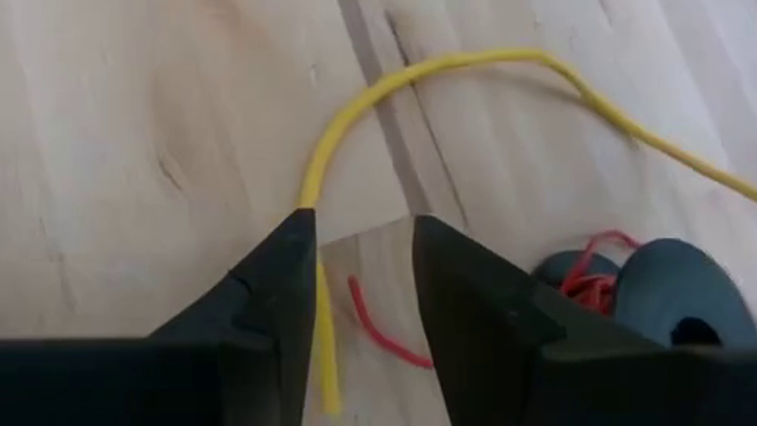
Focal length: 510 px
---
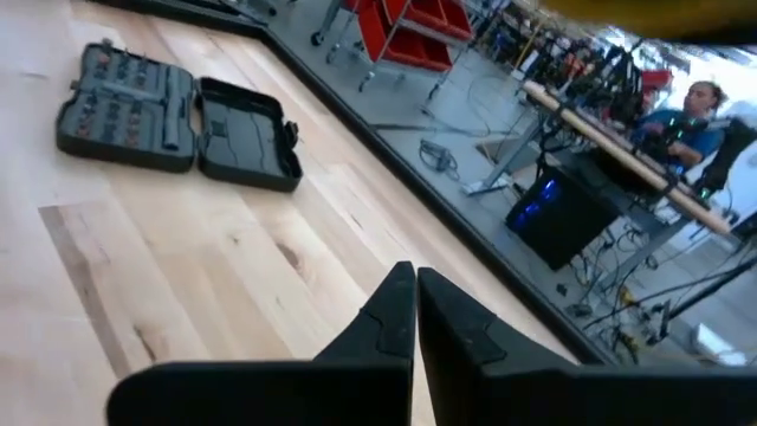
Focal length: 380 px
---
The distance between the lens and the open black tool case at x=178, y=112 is 13in.
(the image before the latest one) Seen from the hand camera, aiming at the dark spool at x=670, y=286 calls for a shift down.
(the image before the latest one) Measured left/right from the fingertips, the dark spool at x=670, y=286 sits 3in right.
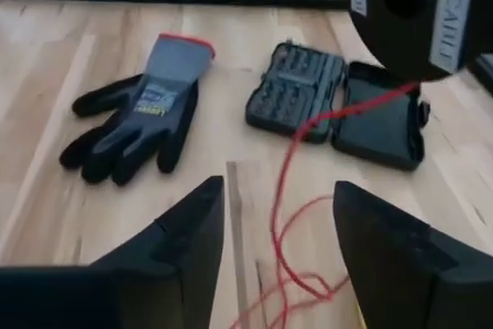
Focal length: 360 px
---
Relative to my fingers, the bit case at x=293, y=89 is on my right.
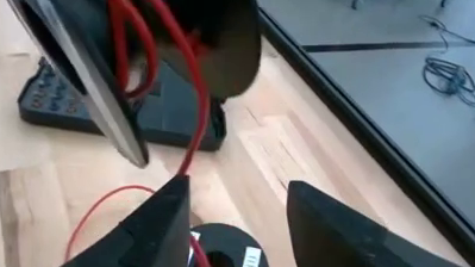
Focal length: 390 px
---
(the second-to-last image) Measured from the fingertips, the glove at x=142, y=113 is 11in away.
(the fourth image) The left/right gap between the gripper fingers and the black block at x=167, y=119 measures 2in left.
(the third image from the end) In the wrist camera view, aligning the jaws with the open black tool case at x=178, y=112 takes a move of 8in left and 1in up.
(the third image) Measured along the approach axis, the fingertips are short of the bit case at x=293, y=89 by 12in.
